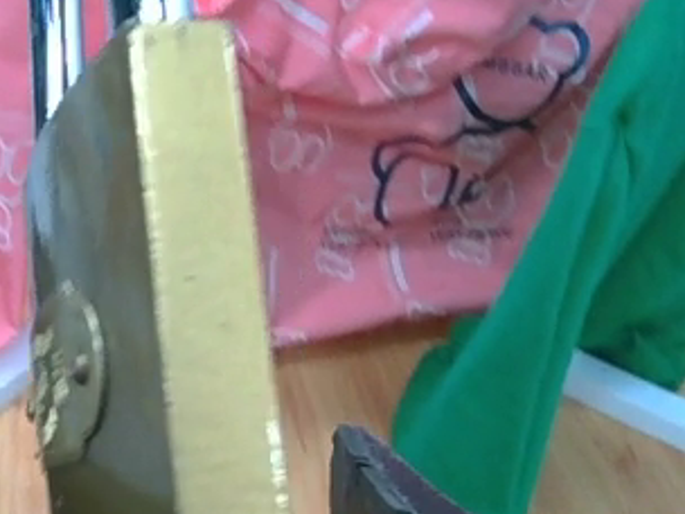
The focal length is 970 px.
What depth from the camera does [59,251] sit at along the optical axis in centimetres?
9.1

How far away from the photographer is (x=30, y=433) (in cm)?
56.5

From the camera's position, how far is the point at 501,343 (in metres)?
0.355

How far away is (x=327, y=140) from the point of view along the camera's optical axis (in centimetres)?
60.1

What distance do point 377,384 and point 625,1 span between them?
0.277 metres

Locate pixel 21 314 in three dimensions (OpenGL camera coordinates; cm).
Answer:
(-19.3, -3.4, -56.2)

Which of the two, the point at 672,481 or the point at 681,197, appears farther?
the point at 672,481

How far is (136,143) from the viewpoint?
0.247ft

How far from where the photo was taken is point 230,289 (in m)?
0.074

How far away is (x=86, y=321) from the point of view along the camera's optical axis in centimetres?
8.4

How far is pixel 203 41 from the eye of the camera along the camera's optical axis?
3.05 inches

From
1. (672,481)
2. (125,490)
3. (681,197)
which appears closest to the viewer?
(125,490)

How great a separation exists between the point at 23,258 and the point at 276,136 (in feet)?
0.542

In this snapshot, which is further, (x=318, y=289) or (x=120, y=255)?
(x=318, y=289)

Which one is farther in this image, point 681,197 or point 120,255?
point 681,197

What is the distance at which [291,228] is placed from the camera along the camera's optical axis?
24.62 inches

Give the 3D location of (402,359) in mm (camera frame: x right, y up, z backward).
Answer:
(39, -73, -692)

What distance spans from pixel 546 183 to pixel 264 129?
208mm

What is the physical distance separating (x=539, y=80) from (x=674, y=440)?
0.849 feet

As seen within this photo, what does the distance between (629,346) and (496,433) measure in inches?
14.11

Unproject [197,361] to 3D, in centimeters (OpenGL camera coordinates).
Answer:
(-1.1, -0.8, -7.3)

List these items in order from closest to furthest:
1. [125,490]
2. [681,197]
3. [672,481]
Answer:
[125,490] < [681,197] < [672,481]

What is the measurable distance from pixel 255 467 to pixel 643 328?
66.0 cm
